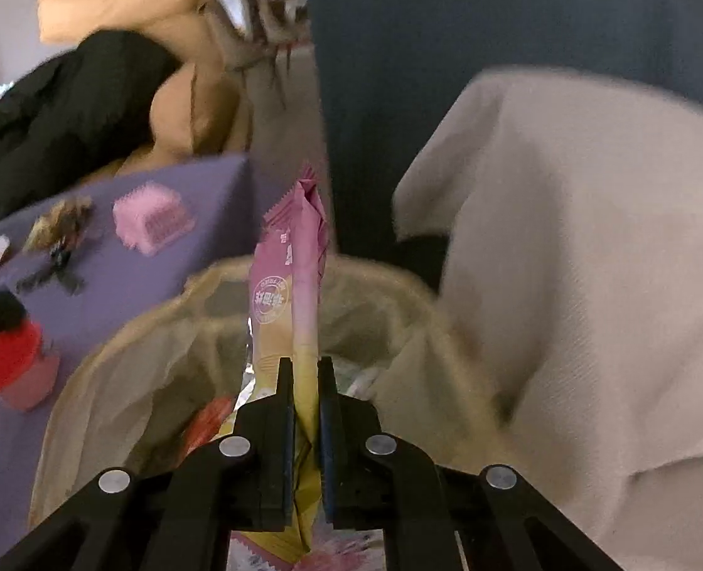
Operator: Work out how far the spot at x=265, y=321 is from the pale draped sheet @ x=616, y=254. No need to be exact.
Robot: About 15 centimetres
Operator: What's the range from the camera to the pale draped sheet @ x=616, y=254? No need to be exact.
Robot: About 13 centimetres
Operator: depth of the spot at x=437, y=69
No need to be exact.
Robot: About 33 centimetres
Operator: Distance of the spot at x=398, y=387 from the lens? No need to be exact.
Robot: About 24 centimetres
